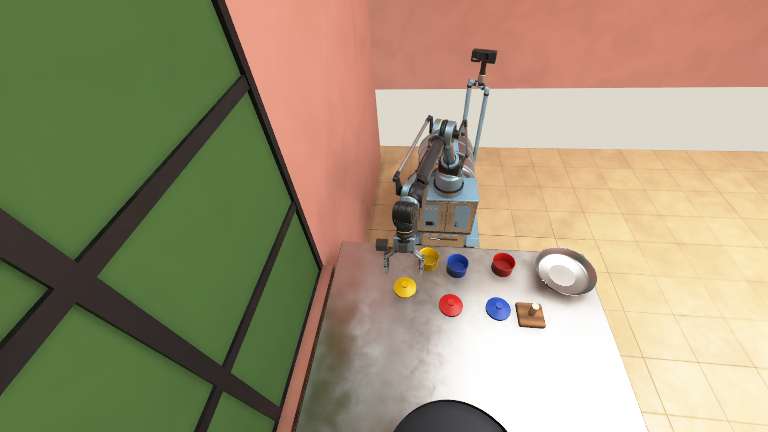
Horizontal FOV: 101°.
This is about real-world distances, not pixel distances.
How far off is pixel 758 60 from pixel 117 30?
5859mm

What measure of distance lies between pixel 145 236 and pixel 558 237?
8.889 feet

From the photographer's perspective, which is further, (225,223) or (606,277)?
(606,277)

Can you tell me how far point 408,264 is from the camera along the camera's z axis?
1.477 m

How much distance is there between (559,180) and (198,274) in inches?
122.74

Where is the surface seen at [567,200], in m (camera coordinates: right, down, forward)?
(1.627, -0.137, 2.818)

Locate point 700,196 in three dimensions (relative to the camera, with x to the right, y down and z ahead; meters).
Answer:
(2.741, -0.169, 2.752)

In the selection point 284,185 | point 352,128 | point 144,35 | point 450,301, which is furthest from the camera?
point 352,128

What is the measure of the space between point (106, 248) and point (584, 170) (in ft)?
11.568

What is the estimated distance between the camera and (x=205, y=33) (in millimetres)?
690

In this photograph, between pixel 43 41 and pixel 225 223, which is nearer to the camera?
pixel 43 41

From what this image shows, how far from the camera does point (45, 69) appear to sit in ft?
1.328

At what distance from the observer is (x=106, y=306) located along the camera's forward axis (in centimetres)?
48.6

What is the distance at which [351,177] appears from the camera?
6.770 feet

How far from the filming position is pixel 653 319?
2077 millimetres

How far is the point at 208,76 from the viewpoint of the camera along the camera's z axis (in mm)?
705

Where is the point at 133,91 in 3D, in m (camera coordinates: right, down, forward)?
(-0.415, -0.206, 0.527)

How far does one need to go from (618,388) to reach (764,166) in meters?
3.458

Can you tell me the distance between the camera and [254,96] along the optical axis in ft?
2.848

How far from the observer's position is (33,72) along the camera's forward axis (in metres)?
0.393

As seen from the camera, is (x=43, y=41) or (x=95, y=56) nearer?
(x=43, y=41)

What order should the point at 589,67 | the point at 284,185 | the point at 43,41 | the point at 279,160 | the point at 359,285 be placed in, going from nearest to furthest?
the point at 43,41
the point at 279,160
the point at 284,185
the point at 359,285
the point at 589,67

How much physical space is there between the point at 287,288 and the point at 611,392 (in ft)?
3.882
